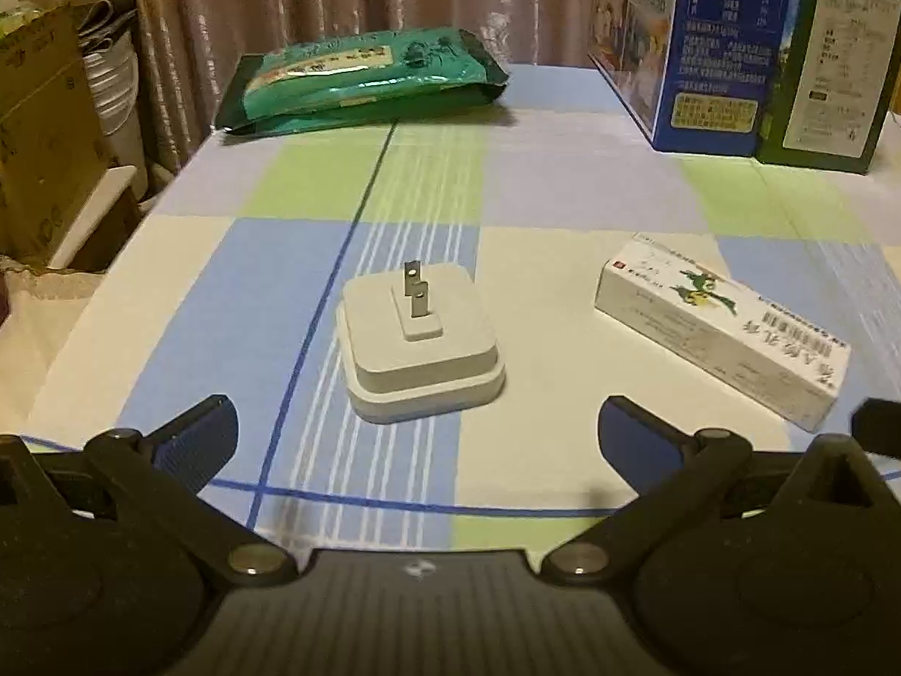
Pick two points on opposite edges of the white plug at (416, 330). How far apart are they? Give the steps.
Physical span ≈ 5.5 cm
Edges: (403, 268), (433, 413)
Span in pixels = sqrt((433 - 403)^2 + (413 - 268)^2) = 148 px
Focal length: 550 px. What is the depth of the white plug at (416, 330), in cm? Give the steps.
Distance from the camera = focal length * physical span / span in pixels = 550 * 5.5 / 148 = 20.4 cm
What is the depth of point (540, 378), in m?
0.212
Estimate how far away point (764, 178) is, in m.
0.332
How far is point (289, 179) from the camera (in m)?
0.332
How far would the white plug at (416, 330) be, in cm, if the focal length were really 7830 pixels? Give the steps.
Distance from the camera = focal length * physical span / span in pixels = 7830 * 5.5 / 148 = 291.0 cm
